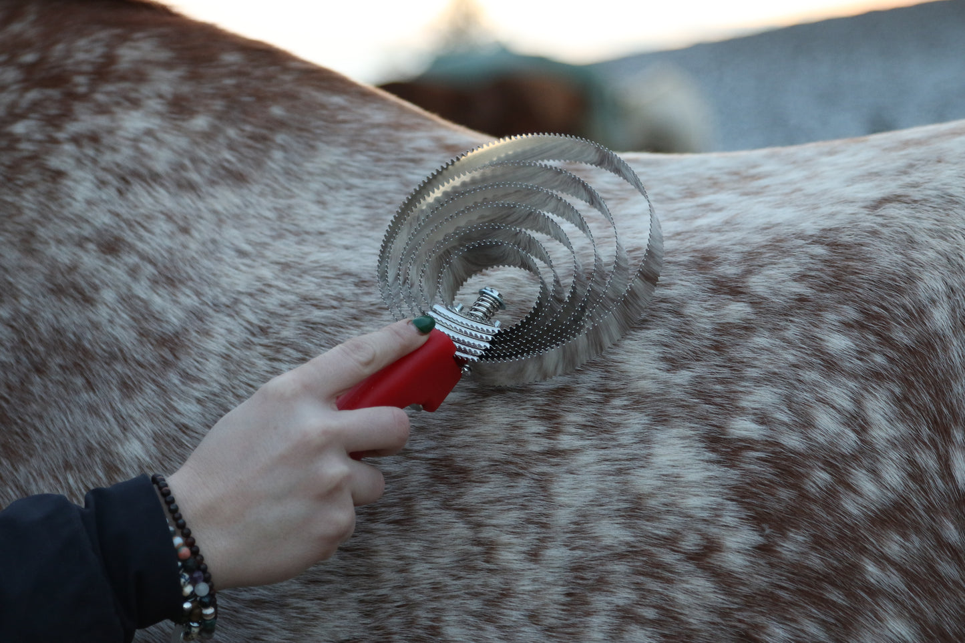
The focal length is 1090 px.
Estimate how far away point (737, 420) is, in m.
0.554
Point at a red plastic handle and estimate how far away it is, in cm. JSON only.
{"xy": [410, 378], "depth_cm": 52.1}
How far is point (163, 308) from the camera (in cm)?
65.2
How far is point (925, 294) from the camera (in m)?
0.568
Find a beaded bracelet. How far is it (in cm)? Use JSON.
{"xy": [189, 575], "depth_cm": 48.2}
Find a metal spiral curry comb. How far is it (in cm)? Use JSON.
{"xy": [520, 247], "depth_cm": 59.8}
